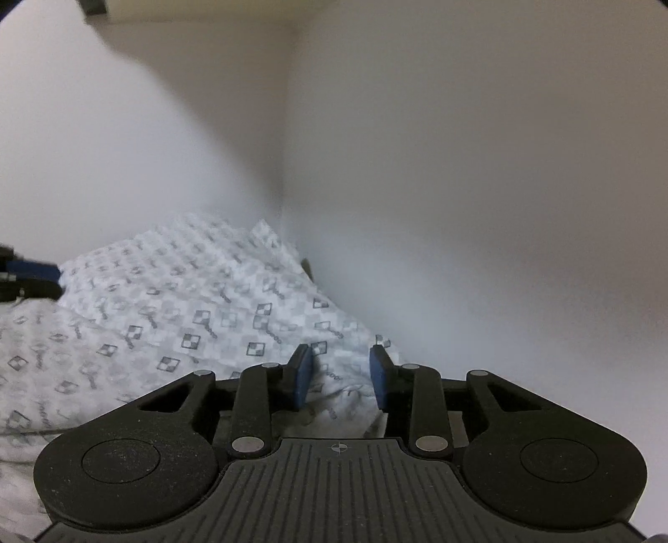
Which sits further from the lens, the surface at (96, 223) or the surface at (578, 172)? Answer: surface at (96, 223)
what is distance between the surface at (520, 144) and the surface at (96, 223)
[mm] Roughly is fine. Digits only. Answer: 362
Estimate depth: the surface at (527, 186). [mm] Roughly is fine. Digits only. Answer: 120
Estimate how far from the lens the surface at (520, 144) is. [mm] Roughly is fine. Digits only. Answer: 117
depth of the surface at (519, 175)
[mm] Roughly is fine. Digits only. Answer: 122
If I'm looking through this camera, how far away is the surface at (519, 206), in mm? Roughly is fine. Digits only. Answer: 126
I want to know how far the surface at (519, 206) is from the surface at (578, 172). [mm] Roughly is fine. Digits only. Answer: 35
